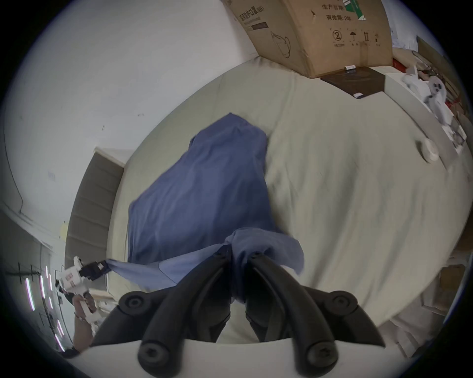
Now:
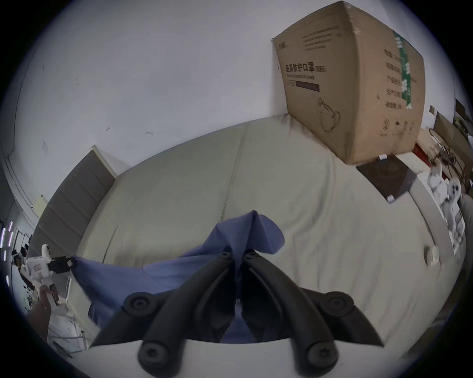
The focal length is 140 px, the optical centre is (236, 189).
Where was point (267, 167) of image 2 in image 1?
[237, 100]
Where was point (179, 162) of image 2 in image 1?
[171, 125]
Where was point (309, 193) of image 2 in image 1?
[271, 105]
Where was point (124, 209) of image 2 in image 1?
[136, 180]
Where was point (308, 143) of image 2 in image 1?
[273, 72]
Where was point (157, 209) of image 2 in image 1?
[160, 164]
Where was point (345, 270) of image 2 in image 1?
[311, 154]
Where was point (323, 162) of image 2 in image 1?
[286, 81]
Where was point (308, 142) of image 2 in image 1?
[273, 71]
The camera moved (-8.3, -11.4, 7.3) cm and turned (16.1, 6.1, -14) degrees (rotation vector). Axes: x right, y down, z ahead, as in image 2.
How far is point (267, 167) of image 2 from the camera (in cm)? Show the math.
Match in image 1: (237, 100)
Lens distortion: too large to triangulate
Estimated depth: about 43.6 cm
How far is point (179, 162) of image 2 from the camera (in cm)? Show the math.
Match in image 1: (171, 125)
Lens distortion: too large to triangulate
Estimated depth: about 65.7 cm
